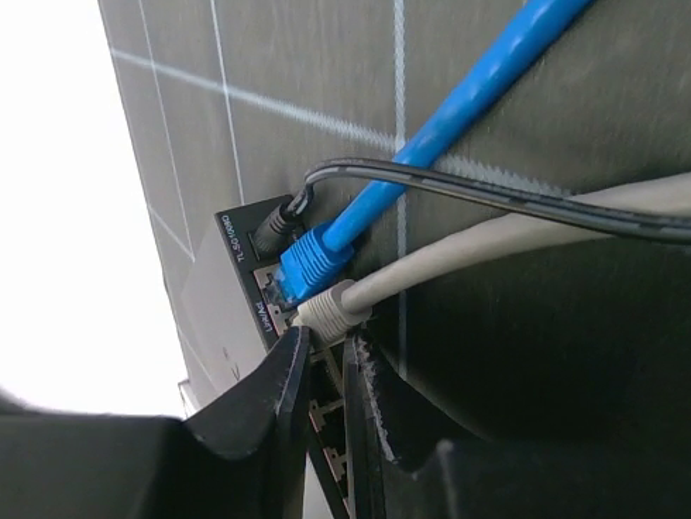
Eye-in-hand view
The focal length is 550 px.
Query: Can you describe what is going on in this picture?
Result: A dark gripper is reaching in close to a small network device with several cables plugged into it. The device rests on a dark grey surface marked with a grid of pale lines. Beyond the edge of that surface, the background is bright white.
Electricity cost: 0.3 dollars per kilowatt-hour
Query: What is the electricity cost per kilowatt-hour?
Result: The electricity cost is 0.3 dollars per kilowatt-hour.
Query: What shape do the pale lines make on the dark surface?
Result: They cross each other to make a grid of boxes.
Query: Quick one: depth of the grey plug at (339,309) in m?
Result: The distance from the camera to the grey plug at (339,309) is 0.130 meters.
Query: So how far away from us is the blue plug at (315,261) in this picture in m?
Result: The distance from the camera to the blue plug at (315,261) is 0.134 meters.
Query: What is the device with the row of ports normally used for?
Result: It is normally used to connect several wired devices together on a network.
Query: What distance is there between the grey plug at (339,309) and the blue plug at (315,261) in m?
Result: The distance of the grey plug at (339,309) from the blue plug at (315,261) is about 0.013 meters.
